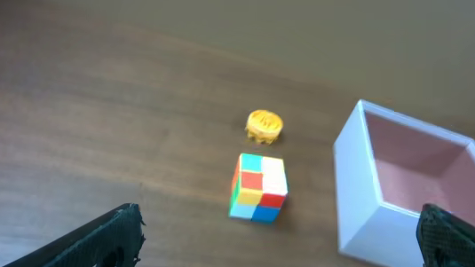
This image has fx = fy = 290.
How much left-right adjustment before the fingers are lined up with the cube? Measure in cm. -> 2.1 cm to the left or so.
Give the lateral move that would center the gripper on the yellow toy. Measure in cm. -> 2.4 cm to the left to line up with the yellow toy.
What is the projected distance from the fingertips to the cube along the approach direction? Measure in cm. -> Around 15.7 cm to go.
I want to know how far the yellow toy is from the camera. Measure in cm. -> The yellow toy sits about 41.4 cm away.
